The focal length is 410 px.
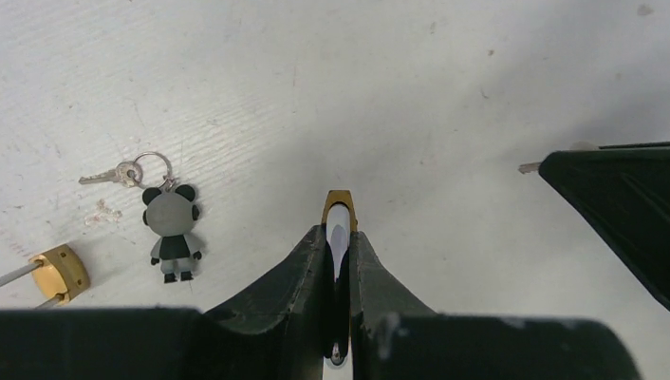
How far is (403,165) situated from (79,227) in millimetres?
204

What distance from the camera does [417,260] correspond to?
0.284 metres

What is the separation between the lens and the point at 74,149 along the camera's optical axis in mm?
246

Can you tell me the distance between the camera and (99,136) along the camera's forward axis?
24.7 cm

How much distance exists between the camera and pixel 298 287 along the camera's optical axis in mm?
90

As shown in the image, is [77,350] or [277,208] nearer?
[77,350]

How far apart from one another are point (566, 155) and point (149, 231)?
235mm

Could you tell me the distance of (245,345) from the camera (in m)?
0.043

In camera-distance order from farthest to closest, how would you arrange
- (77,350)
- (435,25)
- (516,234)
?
(516,234) → (435,25) → (77,350)

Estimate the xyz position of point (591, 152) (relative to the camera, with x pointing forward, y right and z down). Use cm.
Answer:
(17.6, 11.4, -1.7)

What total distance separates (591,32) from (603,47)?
0.014 m

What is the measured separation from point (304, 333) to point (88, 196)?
225 mm

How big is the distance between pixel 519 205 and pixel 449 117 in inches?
3.31

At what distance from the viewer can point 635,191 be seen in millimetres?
161

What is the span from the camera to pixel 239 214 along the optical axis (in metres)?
0.263

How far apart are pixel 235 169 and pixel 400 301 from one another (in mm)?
197

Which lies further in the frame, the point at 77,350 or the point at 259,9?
the point at 259,9

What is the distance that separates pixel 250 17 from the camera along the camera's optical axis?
25.4cm

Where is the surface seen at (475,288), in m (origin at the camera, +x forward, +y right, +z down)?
(0.293, 0.102, 0.071)

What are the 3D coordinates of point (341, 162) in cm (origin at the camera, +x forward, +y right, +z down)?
(27.0, 0.4, -1.8)

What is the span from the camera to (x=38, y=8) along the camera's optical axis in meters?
0.237

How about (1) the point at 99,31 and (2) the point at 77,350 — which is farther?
(1) the point at 99,31

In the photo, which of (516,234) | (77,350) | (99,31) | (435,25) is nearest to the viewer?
(77,350)
